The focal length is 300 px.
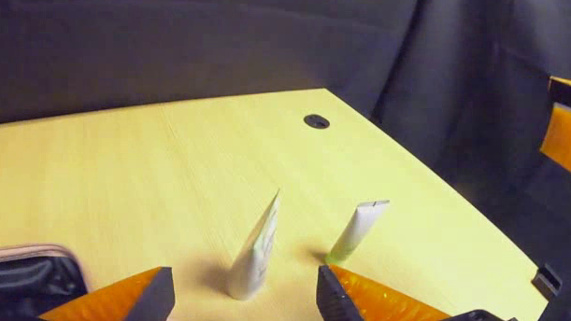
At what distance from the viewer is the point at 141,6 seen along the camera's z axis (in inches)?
13.06

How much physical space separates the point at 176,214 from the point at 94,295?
267mm

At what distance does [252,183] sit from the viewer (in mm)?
436

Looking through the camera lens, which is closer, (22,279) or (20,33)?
(22,279)

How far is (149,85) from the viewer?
1.476 ft

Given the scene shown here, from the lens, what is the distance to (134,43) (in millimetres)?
372

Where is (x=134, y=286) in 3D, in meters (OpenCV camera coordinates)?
(-0.068, 0.069, 0.116)

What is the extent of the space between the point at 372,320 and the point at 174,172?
1.235ft

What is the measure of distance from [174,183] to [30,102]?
28.7cm

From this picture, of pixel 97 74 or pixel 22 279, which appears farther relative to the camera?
pixel 97 74

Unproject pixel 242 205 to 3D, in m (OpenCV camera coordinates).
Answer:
(-0.057, 0.070, 0.398)

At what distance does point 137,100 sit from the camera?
18.10 inches

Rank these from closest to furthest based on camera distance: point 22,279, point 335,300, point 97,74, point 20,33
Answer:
1. point 335,300
2. point 22,279
3. point 20,33
4. point 97,74

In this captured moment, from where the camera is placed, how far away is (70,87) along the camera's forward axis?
14.31 inches

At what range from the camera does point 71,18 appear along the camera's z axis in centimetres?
28.3

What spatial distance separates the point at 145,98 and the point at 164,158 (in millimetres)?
136

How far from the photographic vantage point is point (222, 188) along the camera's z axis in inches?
16.33

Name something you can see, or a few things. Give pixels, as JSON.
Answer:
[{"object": "wooden table", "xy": [98, 187]}, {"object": "green cap", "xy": [356, 230]}, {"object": "white tube", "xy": [255, 252]}]
